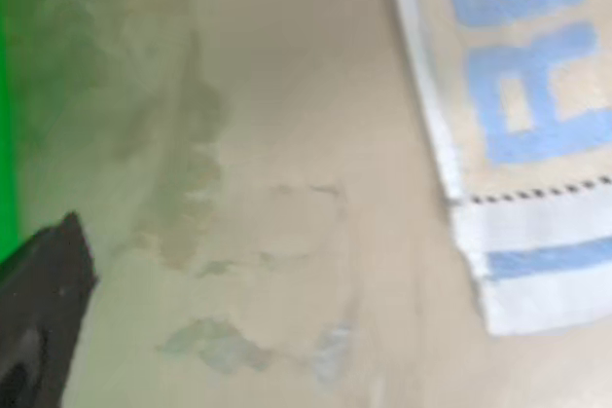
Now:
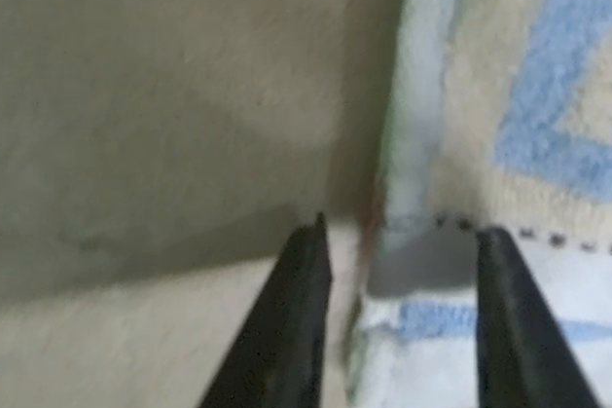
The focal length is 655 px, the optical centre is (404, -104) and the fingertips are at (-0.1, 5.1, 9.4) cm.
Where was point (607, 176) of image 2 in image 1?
[539, 146]
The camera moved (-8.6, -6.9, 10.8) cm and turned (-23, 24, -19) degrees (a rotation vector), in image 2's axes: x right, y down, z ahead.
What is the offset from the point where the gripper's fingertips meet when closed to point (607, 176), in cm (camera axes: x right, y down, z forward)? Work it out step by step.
In image 1: (539, 146)
Lens distortion: small
With the camera's turn undone = (539, 146) rotated by (23, -24, 19) degrees = (220, -142)
Shift in x = 220 - 607 = -387 px
Pixels from centre = 220 - 404 = -184 px
Depth = (focal length × move right - pixels from centre × move ahead) / shift = (655 × (-8.6) - (-184) × 10.8) / (-387) = (-5633 - (-1987.2)) / (-387) = -3645.8 / (-387) = 9.4 cm
Right of the camera ≈ 2.9 cm
Down from the camera ≈ 3.8 cm
From the fingertips = (right, down, depth) - fingertips = (2.9, 3.8, 9.4) - (-0.1, 5.1, 9.4) = (3.0, -1.3, 0.0) cm
Between the fingers? maybe
